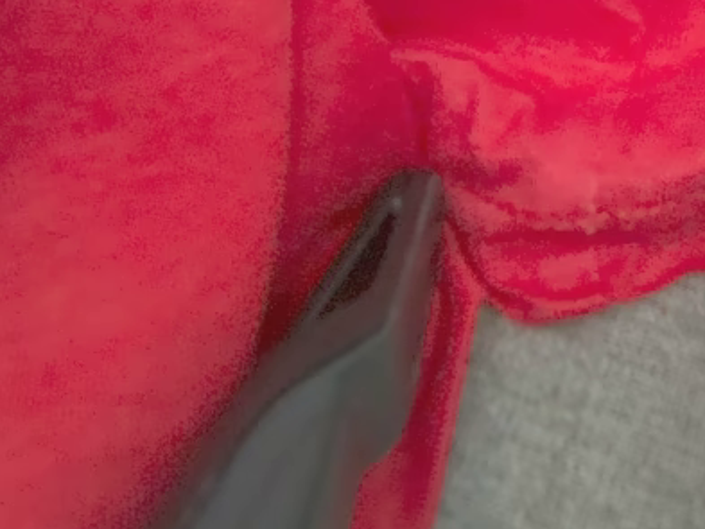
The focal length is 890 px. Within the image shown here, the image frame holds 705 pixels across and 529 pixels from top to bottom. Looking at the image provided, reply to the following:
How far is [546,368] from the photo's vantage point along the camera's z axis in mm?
99

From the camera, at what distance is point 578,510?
0.310 ft

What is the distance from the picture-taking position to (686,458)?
9.4cm

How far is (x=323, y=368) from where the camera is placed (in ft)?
0.261

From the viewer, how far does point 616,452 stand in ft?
0.314

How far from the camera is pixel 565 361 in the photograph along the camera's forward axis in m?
0.099

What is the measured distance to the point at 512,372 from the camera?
0.100 m

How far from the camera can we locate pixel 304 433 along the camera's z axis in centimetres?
7.7
